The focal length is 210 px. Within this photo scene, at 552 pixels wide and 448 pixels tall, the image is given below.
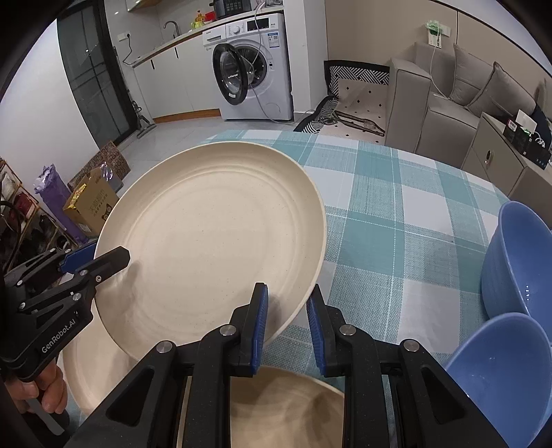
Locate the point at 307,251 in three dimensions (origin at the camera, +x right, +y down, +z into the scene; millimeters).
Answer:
(14, 8, 131)

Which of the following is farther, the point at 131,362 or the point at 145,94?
the point at 145,94

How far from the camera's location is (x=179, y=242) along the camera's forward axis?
157 mm

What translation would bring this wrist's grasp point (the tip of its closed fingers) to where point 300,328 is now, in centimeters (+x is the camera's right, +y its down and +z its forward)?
(1.2, 4.4, 4.6)

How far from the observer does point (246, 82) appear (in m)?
0.97

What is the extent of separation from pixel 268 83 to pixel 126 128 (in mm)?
1736

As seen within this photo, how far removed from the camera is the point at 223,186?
17.9 cm

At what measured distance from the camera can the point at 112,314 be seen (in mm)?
113

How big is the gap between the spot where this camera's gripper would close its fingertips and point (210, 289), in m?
0.05

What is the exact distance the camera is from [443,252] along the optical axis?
0.650 ft

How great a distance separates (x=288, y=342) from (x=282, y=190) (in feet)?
0.42

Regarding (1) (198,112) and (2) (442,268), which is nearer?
(2) (442,268)

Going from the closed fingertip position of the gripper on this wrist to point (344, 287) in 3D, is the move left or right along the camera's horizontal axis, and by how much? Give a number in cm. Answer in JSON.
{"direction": "right", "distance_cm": 5.5}

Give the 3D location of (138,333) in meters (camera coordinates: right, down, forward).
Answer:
(-0.106, 0.069, 0.114)

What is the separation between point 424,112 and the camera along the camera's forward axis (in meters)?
0.75

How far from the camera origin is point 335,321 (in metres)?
0.08

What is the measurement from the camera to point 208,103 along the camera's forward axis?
4.965 feet

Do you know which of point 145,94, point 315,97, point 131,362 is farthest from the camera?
point 145,94

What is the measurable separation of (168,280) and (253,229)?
7.7 cm

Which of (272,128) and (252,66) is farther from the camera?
(272,128)

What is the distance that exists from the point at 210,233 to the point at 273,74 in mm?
1405

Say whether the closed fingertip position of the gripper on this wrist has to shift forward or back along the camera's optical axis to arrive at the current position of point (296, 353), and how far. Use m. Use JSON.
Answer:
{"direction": "forward", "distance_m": 0.032}

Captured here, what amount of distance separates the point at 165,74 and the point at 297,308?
231.1cm

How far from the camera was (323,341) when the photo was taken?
0.07m

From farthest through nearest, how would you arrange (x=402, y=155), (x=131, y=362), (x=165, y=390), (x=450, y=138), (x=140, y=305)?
(x=450, y=138), (x=402, y=155), (x=131, y=362), (x=140, y=305), (x=165, y=390)

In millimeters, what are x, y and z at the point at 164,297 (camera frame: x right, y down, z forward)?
(-91, 45, 135)

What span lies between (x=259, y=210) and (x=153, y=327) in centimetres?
12.2
